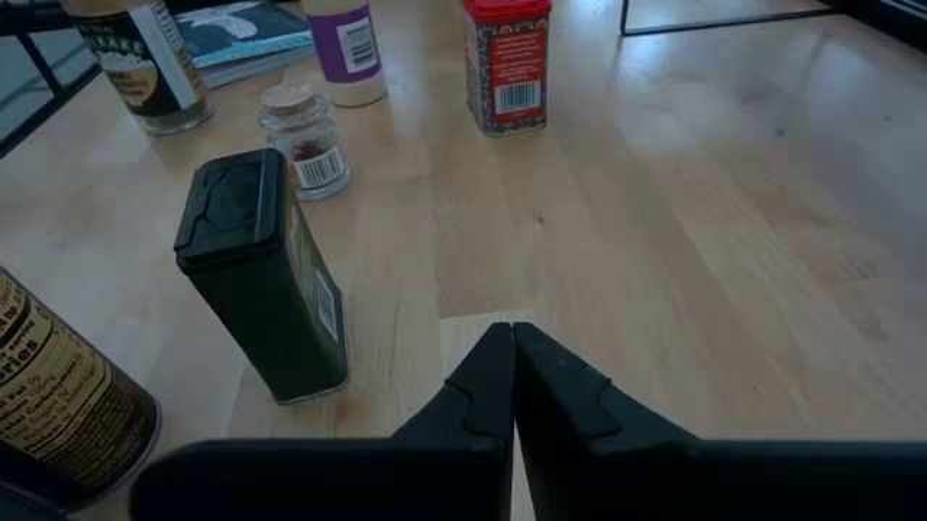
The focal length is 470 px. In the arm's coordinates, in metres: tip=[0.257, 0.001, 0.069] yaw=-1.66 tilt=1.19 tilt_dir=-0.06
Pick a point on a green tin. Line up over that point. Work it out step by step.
Green tin: pixel (270, 275)
Where the gripper would land: (516, 483)
Error right in the image ≈ -0.073 m
Error up in the image ≈ 0.037 m
Image right, in the arm's axes = (cos(yaw), sin(yaw)) = (cos(-1.66), sin(-1.66)) = (-0.089, -0.996)
Image up, in the arm's axes = (-sin(yaw), cos(yaw)) = (0.996, -0.089)
Move = error right · image right + error up · image up = -0.073 · (-0.089, -0.996) + 0.037 · (0.996, -0.089) = (0.043, 0.069) m
New position = tip + move = (0.257, 0.001) + (0.043, 0.069) = (0.300, 0.070) m
Distance to move = √(0.043² + 0.069²) = 0.081 m
Lined up already (within 0.02 m)? 0.081 ≥ 0.02, so no
